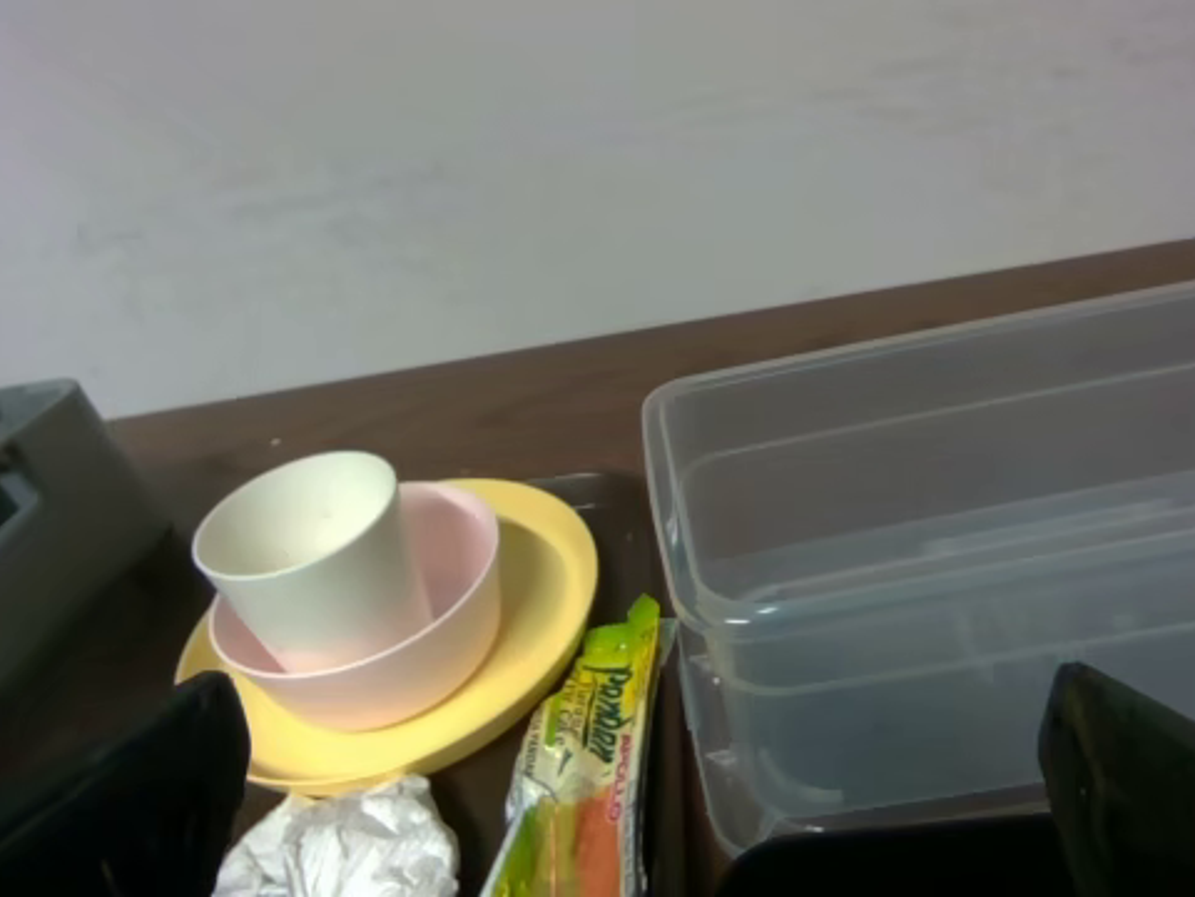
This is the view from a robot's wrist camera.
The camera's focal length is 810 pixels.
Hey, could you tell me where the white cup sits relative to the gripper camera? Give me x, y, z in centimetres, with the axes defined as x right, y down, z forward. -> (-9.8, 3.6, 27.5)
